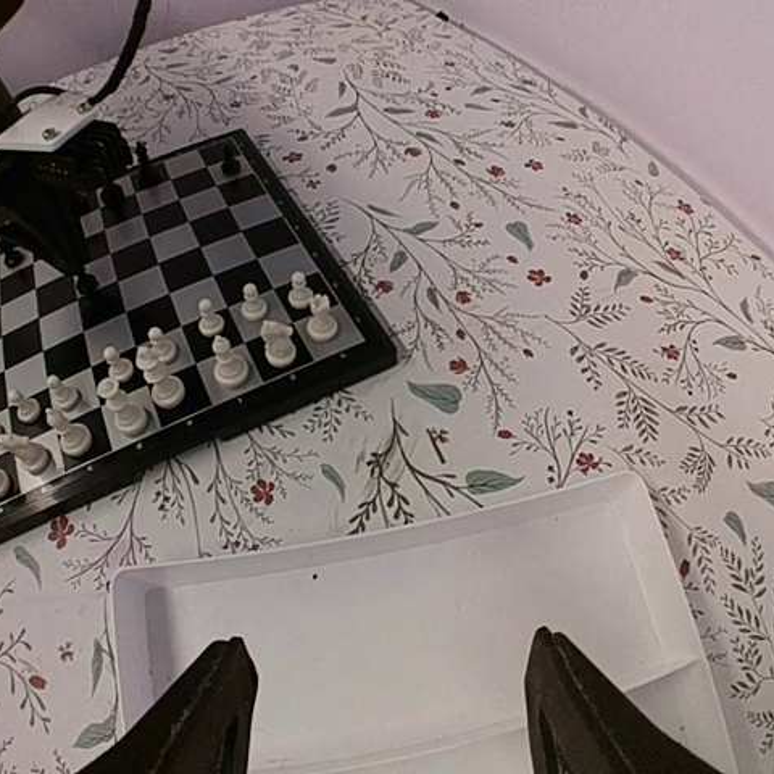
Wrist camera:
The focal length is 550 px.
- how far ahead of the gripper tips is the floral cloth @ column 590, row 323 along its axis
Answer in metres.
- 0.273 metres
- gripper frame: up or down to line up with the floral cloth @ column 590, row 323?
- down
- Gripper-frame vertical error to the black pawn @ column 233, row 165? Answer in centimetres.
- 7.2 centimetres up
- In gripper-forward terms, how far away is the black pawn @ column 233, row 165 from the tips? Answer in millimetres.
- 387 millimetres
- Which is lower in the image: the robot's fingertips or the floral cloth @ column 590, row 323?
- the robot's fingertips
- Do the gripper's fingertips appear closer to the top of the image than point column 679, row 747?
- yes
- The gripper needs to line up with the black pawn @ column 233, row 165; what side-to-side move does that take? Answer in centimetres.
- 11.9 centimetres left
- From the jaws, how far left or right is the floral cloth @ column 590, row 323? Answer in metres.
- 0.142 metres right
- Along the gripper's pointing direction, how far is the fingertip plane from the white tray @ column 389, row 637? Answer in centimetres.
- 10.7 centimetres
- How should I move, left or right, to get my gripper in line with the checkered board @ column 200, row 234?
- left
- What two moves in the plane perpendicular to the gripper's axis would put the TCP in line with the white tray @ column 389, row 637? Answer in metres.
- 0.004 metres right / 0.127 metres down
